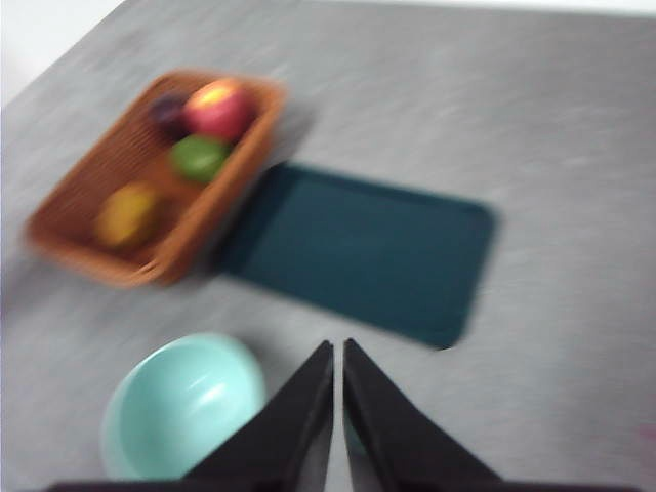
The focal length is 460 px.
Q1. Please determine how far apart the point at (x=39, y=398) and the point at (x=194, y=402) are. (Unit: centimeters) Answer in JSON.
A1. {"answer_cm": 16.6}

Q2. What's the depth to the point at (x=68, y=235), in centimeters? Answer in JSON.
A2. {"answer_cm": 52.4}

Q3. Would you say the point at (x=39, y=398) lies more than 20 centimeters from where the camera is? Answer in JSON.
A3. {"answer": true}

